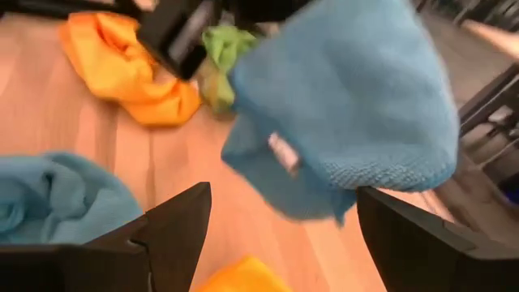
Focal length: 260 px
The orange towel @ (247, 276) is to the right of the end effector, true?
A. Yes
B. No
B
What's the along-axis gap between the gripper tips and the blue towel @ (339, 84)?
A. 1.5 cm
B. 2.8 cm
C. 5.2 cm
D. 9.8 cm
B
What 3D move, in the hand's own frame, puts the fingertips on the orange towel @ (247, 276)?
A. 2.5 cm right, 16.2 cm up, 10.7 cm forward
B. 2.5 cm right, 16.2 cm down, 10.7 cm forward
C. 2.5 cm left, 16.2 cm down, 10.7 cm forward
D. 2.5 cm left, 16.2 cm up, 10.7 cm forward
C
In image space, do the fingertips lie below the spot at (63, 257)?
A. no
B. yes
A
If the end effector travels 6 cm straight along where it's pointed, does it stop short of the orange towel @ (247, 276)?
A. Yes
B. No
A
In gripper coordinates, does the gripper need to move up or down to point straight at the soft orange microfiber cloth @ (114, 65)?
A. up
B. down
A
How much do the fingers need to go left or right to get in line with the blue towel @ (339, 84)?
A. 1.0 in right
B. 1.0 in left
A
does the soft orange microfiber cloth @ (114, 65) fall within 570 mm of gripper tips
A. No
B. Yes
B
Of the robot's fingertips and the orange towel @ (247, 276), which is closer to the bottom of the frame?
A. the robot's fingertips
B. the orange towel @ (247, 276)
B
